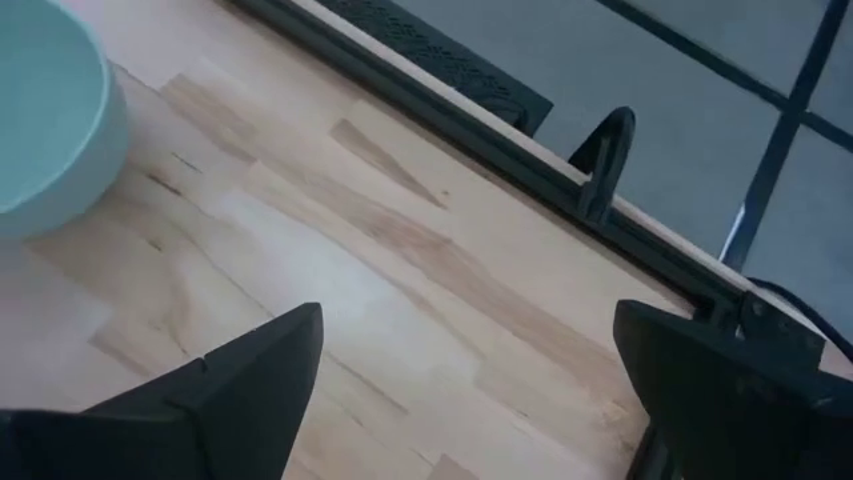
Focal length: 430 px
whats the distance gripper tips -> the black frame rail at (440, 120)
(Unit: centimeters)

about 24.1 centimeters

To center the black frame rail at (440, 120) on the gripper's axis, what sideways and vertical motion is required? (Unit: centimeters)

left: 0.2 centimeters / up: 2.7 centimeters

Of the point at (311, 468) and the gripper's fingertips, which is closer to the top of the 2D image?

the gripper's fingertips

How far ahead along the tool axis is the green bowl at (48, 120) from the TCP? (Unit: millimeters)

about 203 millimeters

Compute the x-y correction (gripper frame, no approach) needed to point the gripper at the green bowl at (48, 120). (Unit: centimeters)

left: 26.8 centimeters / up: 3.1 centimeters

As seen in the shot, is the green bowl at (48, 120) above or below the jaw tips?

above

